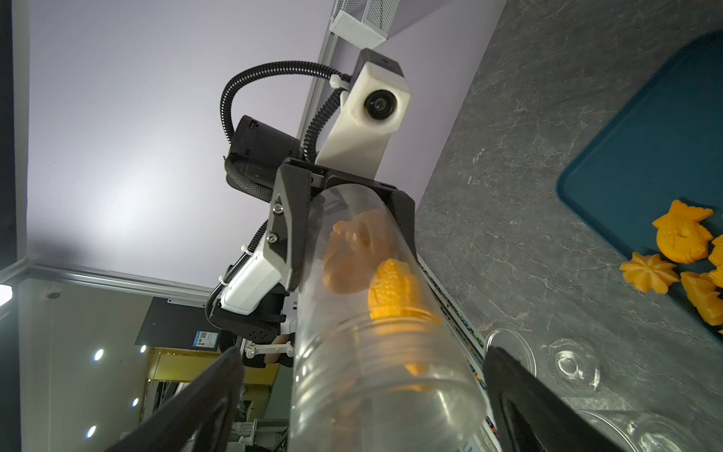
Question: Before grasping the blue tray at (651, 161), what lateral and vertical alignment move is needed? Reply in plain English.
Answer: The gripper is lined up with the blue tray at (651, 161) once it moves 0.344 meters to the right and 0.011 meters up.

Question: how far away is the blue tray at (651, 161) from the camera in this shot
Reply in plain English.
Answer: Along the camera's viewing axis, the blue tray at (651, 161) is 0.304 meters out.

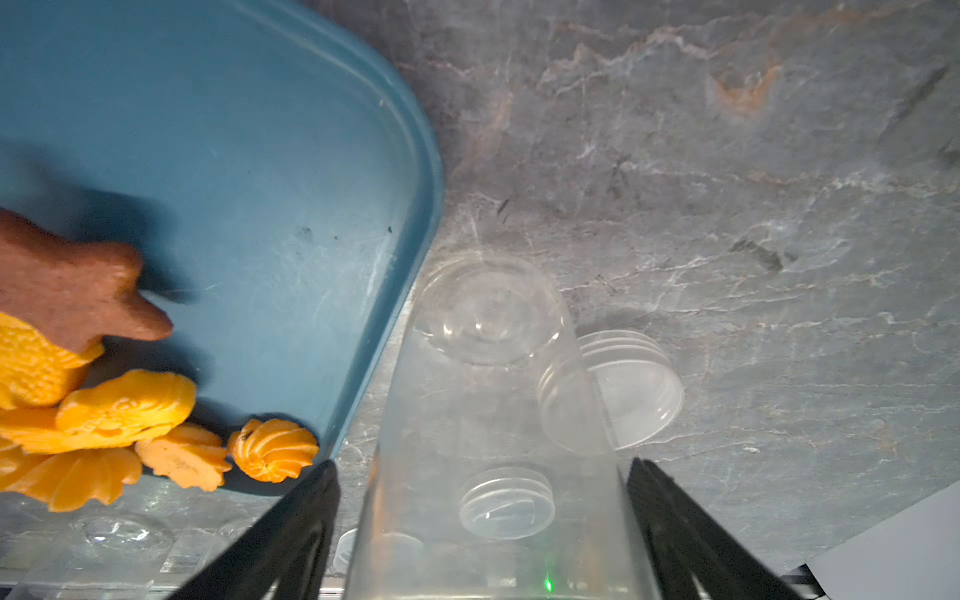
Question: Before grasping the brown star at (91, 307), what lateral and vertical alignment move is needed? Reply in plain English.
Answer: The gripper is lined up with the brown star at (91, 307) once it moves 0.127 meters to the left and 0.035 meters up.

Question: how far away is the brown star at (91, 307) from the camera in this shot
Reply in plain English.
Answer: Along the camera's viewing axis, the brown star at (91, 307) is 0.108 meters out.

